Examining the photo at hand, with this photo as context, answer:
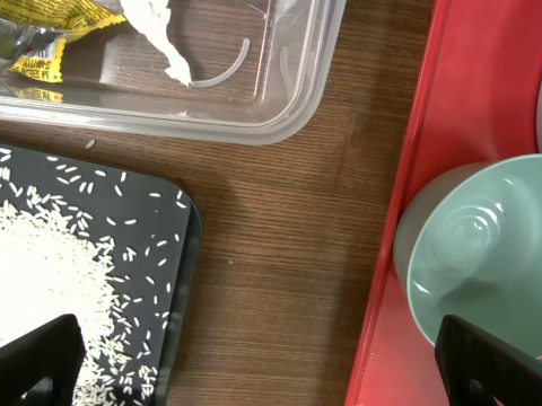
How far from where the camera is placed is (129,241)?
0.702 ft

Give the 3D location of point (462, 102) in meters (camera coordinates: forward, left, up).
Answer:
(0.216, -0.112, 0.059)

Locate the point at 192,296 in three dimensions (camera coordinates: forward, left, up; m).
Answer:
(0.231, 0.050, -0.059)

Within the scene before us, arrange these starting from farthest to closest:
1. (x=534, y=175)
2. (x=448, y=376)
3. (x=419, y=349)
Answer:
1. (x=419, y=349)
2. (x=534, y=175)
3. (x=448, y=376)

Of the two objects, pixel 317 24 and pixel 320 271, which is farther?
pixel 320 271

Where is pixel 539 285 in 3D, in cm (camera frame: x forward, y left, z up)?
(22.5, -16.3, -5.1)

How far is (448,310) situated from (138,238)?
0.651 ft

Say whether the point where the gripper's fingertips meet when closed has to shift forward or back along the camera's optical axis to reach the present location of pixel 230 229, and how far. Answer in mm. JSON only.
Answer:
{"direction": "forward", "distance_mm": 128}

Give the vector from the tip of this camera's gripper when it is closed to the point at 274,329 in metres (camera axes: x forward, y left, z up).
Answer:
(0.148, -0.006, -0.050)

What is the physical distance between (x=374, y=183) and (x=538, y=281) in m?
0.12

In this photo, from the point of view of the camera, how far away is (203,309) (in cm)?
23.4

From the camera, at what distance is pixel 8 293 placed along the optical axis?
214mm

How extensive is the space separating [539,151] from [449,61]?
82mm

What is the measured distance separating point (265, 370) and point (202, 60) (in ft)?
0.66

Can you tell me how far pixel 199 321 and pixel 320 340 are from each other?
3.24 inches

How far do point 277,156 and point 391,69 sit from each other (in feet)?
0.27

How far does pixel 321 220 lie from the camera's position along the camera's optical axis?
0.746 feet

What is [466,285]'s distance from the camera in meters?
0.24

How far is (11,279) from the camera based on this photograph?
21.2cm

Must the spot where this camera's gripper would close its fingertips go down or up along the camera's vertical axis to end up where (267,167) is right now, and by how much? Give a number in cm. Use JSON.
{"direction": "up", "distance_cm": 5.5}

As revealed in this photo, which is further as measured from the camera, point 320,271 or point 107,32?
point 320,271

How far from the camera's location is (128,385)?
0.783 feet

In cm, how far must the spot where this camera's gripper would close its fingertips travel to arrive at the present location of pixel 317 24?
8.6

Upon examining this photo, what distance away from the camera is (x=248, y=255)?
228mm

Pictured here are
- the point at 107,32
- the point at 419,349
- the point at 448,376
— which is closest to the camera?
the point at 448,376

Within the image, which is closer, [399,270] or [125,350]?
[399,270]

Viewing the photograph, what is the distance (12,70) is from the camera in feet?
0.57
